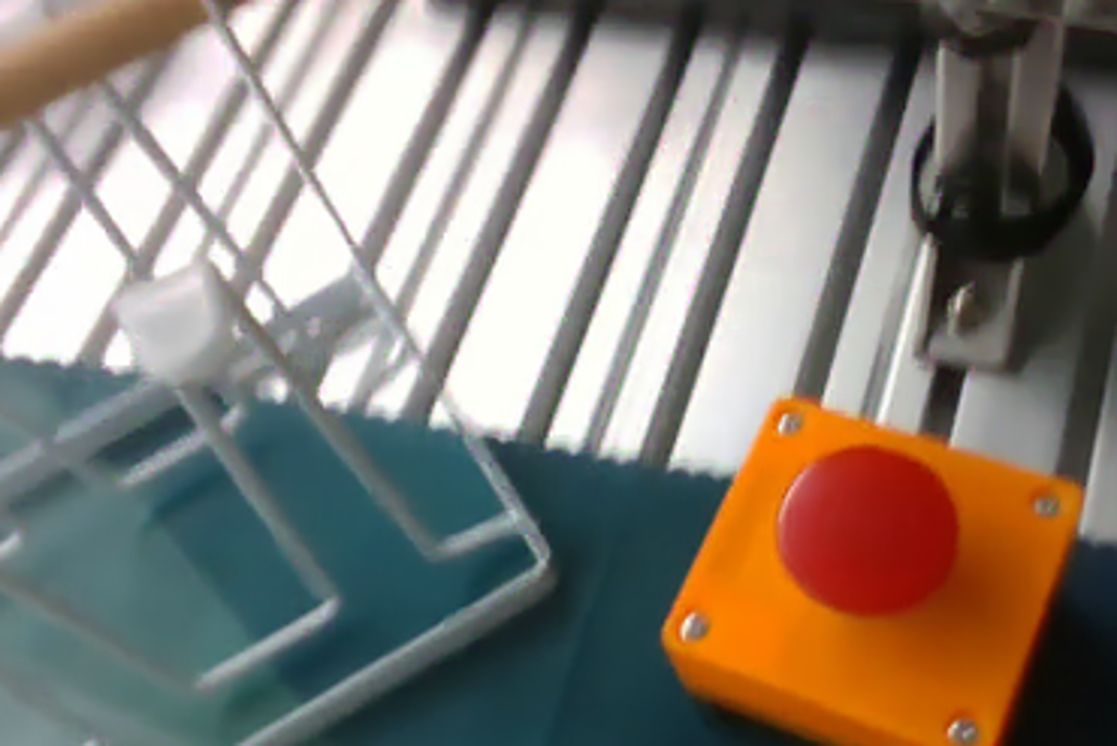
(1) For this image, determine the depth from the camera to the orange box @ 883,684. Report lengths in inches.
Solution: Approximately 12 in.
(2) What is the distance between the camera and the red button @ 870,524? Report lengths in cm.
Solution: The red button @ 870,524 sits about 29 cm away.
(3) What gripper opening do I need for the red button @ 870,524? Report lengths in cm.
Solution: Probably around 4 cm.
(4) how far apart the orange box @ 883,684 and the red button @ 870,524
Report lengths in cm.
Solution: Close to 4 cm.
